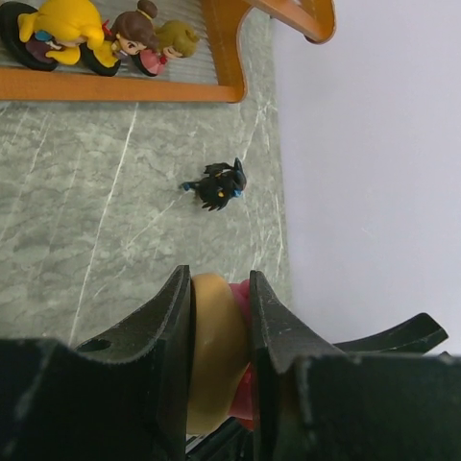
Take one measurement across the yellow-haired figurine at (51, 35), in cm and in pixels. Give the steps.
True size ≈ 6.7 cm
Edges: (1, 36), (104, 34)
Size in pixels = √((104 - 1)² + (36 - 34)²) = 103 px
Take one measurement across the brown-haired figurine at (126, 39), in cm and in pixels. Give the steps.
True size ≈ 6.5 cm
Edges: (87, 66), (152, 22)
Size in pixels = √((152 - 87)² + (66 - 22)²) = 78 px
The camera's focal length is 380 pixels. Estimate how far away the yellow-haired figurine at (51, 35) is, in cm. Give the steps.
Depth = focal length · true size / size in pixels = 380 · 6.7 / 103 = 24.7 cm
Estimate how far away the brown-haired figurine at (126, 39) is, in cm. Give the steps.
Depth = focal length · true size / size in pixels = 380 · 6.5 / 78 = 31.7 cm
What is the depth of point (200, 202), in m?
0.472
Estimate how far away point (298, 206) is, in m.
0.771
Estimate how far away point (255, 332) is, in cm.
8.7
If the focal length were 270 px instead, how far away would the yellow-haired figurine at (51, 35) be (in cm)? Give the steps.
Depth = focal length · true size / size in pixels = 270 · 6.7 / 103 = 17.6 cm
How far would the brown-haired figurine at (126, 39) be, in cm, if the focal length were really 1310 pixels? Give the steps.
Depth = focal length · true size / size in pixels = 1310 · 6.5 / 78 = 109.2 cm
